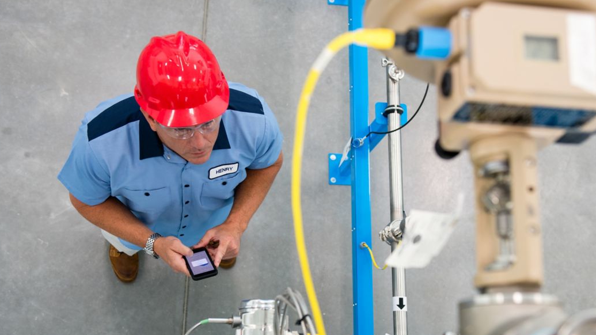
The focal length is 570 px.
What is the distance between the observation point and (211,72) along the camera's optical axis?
1.44m

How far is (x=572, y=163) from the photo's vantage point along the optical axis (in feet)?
7.90

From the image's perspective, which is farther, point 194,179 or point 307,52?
point 307,52

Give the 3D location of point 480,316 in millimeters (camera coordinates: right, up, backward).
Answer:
(200, -164, -616)

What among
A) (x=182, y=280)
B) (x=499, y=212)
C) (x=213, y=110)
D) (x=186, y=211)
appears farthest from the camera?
(x=182, y=280)

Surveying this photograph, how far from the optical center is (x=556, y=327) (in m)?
0.52

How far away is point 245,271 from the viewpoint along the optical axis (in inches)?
86.6

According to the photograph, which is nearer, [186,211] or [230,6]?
[186,211]

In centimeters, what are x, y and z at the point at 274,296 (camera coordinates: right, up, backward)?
(-9, -49, -218)

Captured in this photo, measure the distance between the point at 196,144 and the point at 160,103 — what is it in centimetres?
14

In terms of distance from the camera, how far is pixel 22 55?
91.0 inches

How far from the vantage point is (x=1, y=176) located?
217 cm

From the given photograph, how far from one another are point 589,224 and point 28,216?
2.22m

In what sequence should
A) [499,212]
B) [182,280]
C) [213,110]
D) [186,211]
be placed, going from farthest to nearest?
[182,280], [186,211], [213,110], [499,212]

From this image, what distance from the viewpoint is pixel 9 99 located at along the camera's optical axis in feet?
7.39

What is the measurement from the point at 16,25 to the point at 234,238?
135cm

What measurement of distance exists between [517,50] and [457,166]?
6.06ft

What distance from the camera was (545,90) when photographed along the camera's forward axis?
0.58 metres

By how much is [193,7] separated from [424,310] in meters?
1.57

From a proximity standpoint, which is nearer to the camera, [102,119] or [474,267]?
[102,119]

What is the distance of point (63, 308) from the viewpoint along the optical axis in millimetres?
2070

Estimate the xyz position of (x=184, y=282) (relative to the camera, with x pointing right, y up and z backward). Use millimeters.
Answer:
(-425, -434, -2161)

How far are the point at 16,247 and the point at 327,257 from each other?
114 cm
